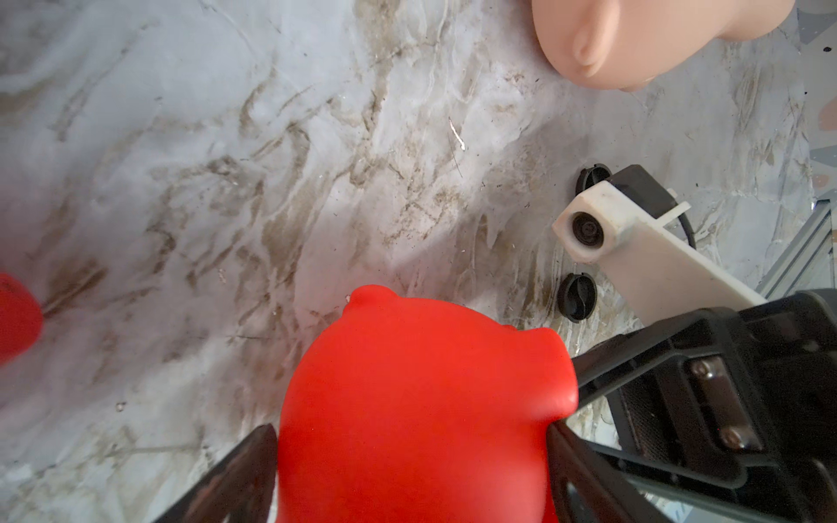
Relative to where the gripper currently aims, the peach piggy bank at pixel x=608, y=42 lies 93 mm right and 116 mm up.
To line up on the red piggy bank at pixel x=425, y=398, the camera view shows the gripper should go up.
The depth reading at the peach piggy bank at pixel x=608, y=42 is 140 mm.
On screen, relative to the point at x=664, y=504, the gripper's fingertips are higher.
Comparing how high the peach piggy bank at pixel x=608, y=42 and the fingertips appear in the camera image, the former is higher.
